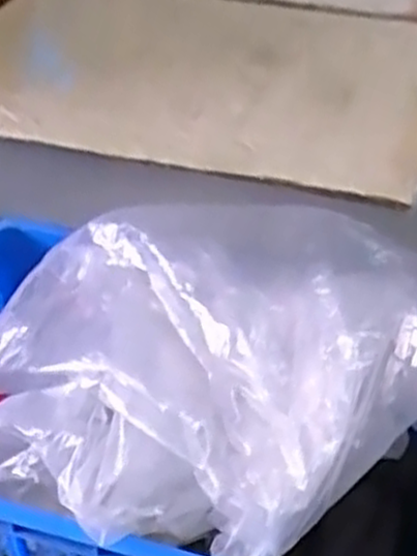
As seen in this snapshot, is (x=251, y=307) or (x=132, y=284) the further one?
(x=132, y=284)

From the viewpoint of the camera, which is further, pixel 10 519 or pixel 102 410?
pixel 102 410

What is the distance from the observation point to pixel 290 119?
3.032ft

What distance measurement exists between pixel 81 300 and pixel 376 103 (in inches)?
15.58

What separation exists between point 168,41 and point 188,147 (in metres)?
0.306

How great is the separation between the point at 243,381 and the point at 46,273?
10.71 inches

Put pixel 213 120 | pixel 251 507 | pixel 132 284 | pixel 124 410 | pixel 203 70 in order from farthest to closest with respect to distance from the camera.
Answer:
1. pixel 203 70
2. pixel 213 120
3. pixel 132 284
4. pixel 124 410
5. pixel 251 507

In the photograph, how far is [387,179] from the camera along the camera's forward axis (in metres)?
0.823

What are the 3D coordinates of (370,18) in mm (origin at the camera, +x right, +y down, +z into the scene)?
(211, -335, 1120)

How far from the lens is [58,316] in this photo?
0.839 meters

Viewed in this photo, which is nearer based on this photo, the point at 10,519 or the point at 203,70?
the point at 10,519

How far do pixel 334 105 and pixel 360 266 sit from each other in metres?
0.246

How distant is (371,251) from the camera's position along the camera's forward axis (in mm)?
765

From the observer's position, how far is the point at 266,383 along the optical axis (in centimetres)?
70.3

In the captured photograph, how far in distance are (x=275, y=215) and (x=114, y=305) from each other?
0.192 metres

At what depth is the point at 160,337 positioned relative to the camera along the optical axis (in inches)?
31.49

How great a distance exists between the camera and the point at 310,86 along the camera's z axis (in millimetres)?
968

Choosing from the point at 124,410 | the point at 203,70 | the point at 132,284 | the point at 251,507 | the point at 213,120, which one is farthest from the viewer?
the point at 203,70

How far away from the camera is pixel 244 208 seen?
85.2cm

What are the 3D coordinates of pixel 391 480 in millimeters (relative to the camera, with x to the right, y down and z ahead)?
(192, 212, 846)

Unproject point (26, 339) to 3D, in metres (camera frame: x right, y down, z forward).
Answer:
(-0.182, 0.062, 0.821)

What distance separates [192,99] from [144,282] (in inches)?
10.40

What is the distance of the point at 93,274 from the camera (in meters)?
0.942
